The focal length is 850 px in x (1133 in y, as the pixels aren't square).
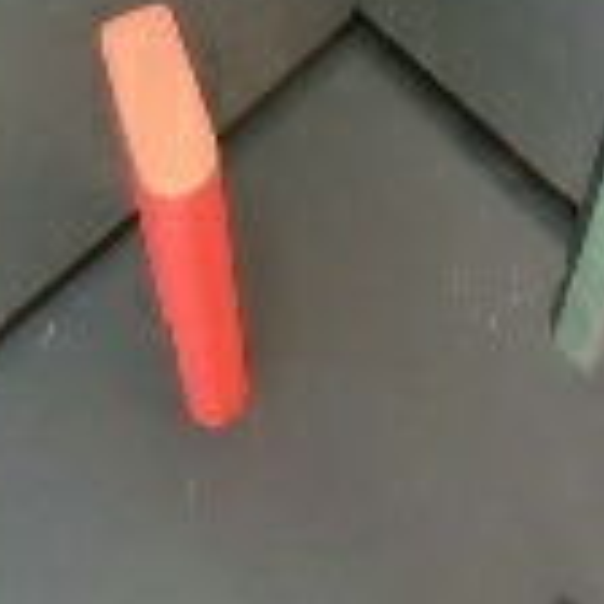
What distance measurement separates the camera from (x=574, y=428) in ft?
1.031

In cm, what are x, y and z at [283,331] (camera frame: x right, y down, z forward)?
(-0.7, 0.9, 33.8)

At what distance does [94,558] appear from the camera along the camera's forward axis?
30.1 centimetres

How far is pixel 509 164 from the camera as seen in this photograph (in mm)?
372

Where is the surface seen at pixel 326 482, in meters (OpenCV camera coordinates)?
(0.009, 0.049, 0.310)

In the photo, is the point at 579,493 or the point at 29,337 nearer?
the point at 579,493

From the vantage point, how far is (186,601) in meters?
0.293

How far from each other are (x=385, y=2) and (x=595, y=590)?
0.724 ft

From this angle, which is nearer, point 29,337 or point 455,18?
point 29,337

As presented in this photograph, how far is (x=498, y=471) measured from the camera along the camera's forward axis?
1.011 feet

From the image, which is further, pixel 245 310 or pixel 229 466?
pixel 245 310

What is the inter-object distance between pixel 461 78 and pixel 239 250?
4.58 inches

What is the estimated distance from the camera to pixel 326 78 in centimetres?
39.9

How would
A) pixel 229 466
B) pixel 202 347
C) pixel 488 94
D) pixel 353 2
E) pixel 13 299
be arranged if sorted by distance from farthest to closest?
pixel 353 2
pixel 488 94
pixel 13 299
pixel 229 466
pixel 202 347

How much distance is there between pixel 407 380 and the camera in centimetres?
32.6

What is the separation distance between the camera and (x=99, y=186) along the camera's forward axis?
0.350 meters

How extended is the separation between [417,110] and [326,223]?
0.216 ft

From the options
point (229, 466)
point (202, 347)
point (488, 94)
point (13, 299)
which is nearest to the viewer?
point (202, 347)

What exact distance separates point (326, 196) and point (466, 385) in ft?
0.295

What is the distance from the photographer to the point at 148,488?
312 millimetres

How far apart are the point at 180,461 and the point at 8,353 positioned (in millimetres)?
81

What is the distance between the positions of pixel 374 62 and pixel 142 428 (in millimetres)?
174

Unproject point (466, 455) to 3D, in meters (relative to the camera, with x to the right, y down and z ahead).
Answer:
(0.061, 0.043, 0.312)
